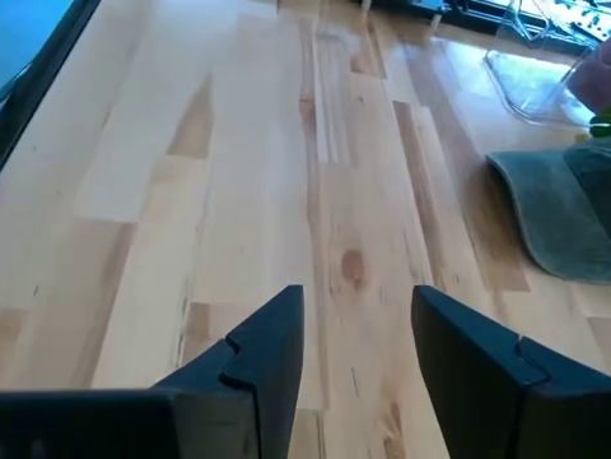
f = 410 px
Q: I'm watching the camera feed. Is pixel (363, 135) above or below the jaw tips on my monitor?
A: Above.
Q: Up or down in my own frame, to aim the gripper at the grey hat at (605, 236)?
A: down
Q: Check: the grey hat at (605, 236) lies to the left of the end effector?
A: No.
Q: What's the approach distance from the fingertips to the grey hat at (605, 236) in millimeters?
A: 233
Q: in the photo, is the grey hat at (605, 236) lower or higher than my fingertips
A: Higher.
